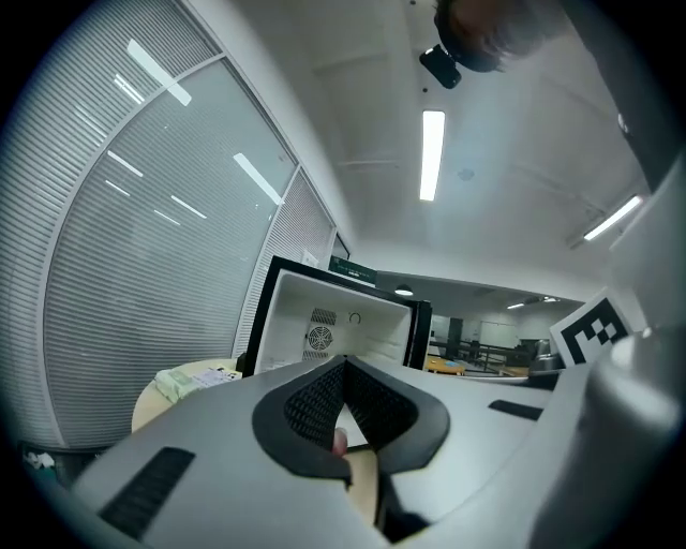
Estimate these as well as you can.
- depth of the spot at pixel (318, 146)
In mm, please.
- 1592mm.
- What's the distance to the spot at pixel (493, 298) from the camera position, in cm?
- 315.8cm.
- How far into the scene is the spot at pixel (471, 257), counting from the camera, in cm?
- 240.1cm.
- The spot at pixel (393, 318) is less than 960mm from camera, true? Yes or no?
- Yes.
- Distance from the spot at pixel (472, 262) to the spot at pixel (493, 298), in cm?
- 187.2cm.
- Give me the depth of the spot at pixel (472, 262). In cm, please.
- 238.0cm.
